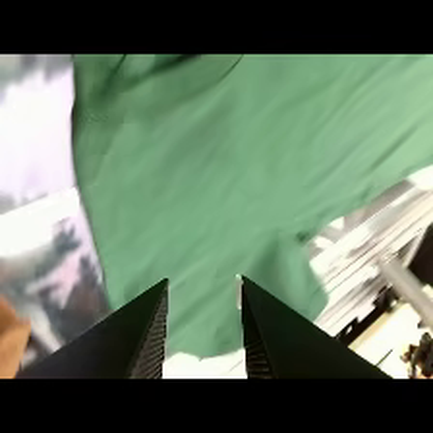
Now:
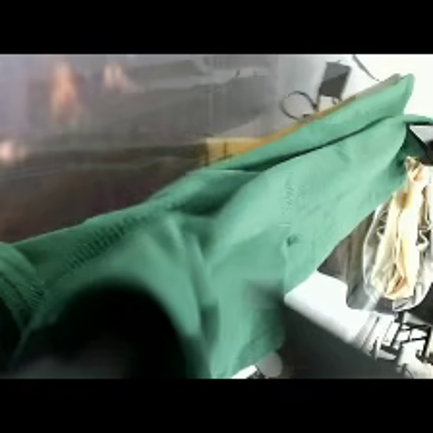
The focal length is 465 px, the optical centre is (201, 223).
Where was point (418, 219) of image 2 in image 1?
out of view
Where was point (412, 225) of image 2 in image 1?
out of view
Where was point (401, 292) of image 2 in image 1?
out of view
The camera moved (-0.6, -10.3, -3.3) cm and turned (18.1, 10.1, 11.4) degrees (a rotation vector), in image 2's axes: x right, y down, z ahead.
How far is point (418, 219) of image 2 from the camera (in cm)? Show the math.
Same point in image 1: out of view, so can't triangulate
Estimated depth ≈ 90.4 cm
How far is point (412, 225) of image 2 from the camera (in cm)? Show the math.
Same point in image 1: out of view, so can't triangulate
Estimated depth ≈ 89.8 cm
